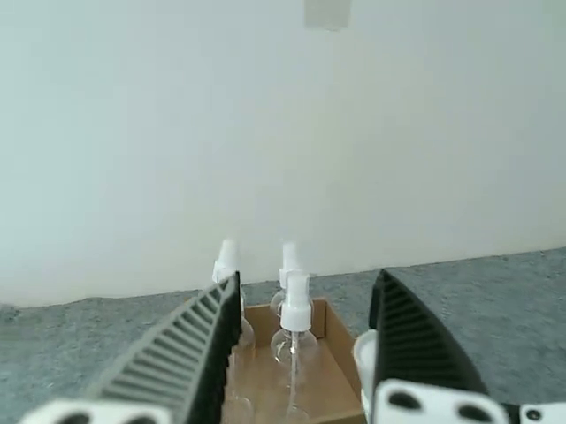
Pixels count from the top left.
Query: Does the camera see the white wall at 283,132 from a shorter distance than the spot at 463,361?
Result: no
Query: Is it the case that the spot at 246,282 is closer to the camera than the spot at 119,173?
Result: no
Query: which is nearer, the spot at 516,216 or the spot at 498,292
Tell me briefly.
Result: The spot at 498,292, by the look of it.
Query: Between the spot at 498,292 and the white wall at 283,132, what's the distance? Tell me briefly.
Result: roughly 38 centimetres
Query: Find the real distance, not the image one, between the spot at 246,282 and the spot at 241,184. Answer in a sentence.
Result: It's about 16 centimetres.
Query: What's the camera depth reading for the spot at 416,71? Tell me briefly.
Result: 54 centimetres from the camera.
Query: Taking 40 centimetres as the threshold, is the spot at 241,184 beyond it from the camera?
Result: yes
